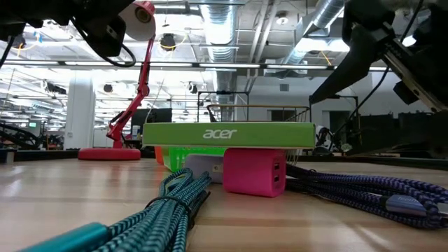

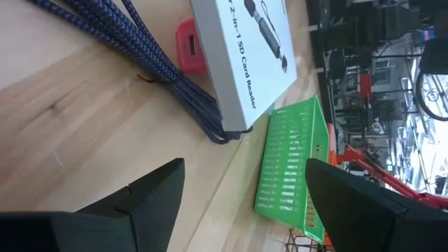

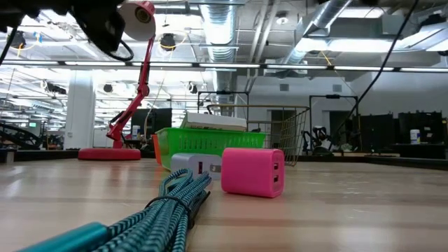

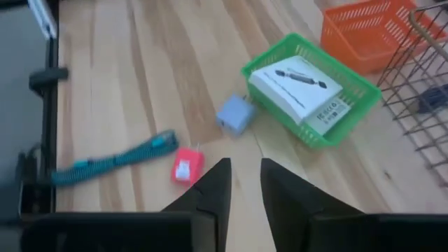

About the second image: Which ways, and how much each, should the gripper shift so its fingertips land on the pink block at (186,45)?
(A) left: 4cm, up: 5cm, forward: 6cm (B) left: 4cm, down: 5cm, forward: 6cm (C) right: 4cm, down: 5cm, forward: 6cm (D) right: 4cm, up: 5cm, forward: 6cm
A
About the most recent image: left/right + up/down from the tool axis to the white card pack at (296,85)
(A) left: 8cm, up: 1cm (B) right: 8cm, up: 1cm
B
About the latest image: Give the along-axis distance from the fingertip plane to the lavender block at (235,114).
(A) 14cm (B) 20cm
B
